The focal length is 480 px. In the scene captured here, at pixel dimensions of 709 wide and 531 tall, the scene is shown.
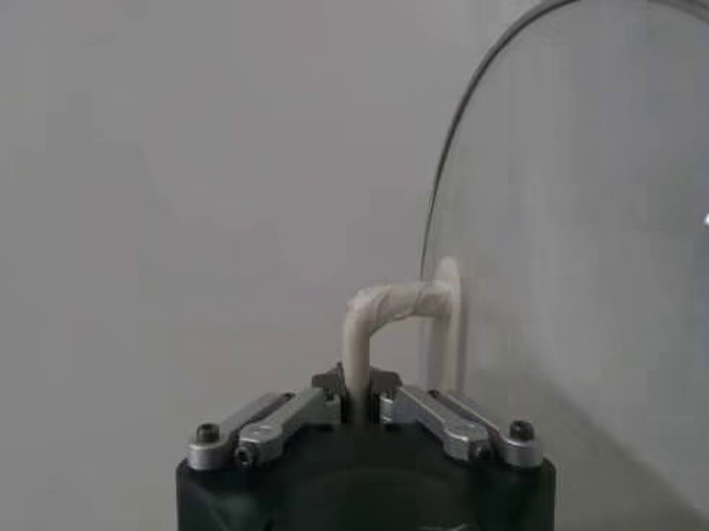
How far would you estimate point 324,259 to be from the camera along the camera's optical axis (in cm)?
52.6

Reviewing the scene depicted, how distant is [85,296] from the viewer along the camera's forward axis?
1.681 feet

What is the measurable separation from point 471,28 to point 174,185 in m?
0.36

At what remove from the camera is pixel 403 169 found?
0.52 meters

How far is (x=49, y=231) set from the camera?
499 mm

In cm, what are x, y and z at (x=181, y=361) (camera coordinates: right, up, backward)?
(-19.9, -11.0, -53.2)

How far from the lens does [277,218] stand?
0.52 metres

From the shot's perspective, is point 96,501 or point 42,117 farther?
point 96,501

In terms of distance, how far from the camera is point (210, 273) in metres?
0.52

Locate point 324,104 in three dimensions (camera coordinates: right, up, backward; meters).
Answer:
(-0.033, 0.170, -0.503)

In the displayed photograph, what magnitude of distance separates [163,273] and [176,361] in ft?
0.34

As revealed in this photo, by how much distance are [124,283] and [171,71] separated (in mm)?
234

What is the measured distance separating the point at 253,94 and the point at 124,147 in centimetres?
14.9

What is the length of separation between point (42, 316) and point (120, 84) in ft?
0.89

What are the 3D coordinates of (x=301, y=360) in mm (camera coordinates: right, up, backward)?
(-62, -108, -542)

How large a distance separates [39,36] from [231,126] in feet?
0.71

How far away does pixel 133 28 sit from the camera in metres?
0.48

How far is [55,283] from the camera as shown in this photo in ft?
1.67

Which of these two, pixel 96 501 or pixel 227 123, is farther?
pixel 96 501

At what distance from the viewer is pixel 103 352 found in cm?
52.4

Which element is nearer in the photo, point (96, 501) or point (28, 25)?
point (28, 25)
